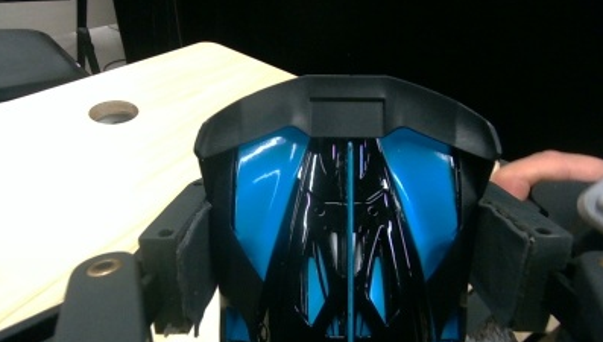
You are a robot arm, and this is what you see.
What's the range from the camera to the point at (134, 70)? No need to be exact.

44 cm or so.

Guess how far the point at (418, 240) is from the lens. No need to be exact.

Looks like 7 cm.

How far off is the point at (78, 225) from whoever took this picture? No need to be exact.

25 cm or so.

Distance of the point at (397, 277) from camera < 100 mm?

Yep.

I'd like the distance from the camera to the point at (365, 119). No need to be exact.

It's 7 cm away.

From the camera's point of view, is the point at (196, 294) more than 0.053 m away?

Yep.

